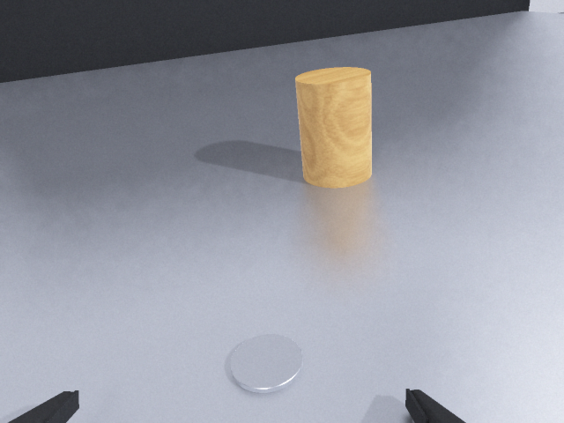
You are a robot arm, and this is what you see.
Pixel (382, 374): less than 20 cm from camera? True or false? True
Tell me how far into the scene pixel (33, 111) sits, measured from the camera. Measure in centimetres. 50.3 cm
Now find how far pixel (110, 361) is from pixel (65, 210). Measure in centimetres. 13.9 cm
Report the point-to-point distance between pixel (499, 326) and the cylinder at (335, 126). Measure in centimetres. 12.8 cm
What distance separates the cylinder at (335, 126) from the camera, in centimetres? 23.8 cm
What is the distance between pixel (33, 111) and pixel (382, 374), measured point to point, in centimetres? 50.1 cm
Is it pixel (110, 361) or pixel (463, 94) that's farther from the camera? Pixel (463, 94)
